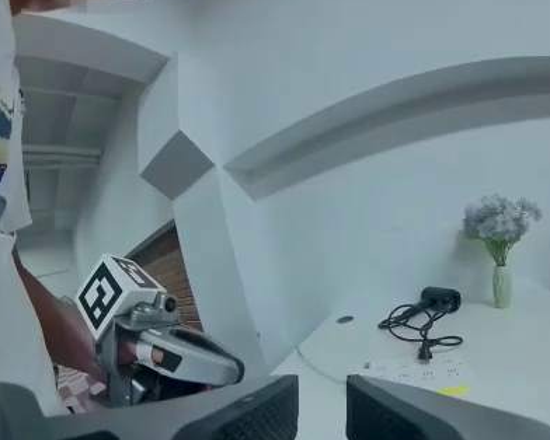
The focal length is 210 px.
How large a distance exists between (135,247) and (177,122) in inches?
49.93

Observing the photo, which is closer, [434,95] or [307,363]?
[307,363]

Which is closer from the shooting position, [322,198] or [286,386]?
[286,386]

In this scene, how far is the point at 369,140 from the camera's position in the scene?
0.758 metres

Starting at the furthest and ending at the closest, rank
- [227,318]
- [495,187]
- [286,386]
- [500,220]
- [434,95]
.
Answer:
1. [227,318]
2. [434,95]
3. [495,187]
4. [500,220]
5. [286,386]

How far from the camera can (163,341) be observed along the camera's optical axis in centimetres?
17.6

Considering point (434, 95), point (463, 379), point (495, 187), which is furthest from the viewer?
point (434, 95)

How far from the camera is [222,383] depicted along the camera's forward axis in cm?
16.3

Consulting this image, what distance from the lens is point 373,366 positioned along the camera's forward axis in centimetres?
31.3

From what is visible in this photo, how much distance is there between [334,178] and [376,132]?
0.791ft

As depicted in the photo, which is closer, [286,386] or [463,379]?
[286,386]

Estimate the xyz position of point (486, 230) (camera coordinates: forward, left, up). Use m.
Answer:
(0.365, -0.508, 0.004)

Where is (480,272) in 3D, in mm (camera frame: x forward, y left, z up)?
(488, -682, -143)

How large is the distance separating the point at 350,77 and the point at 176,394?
35.05 inches

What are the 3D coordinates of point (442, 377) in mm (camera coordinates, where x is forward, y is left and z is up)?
(215, -272, -255)

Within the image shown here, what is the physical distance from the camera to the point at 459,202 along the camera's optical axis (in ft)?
1.826

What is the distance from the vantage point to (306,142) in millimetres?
912

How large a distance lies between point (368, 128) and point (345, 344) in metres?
0.775

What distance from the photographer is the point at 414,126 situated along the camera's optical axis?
26.00 inches

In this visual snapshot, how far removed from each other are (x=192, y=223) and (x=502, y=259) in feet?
4.046

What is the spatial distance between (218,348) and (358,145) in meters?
0.814

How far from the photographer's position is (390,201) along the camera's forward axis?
701mm

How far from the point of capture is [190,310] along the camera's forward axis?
146.7 centimetres
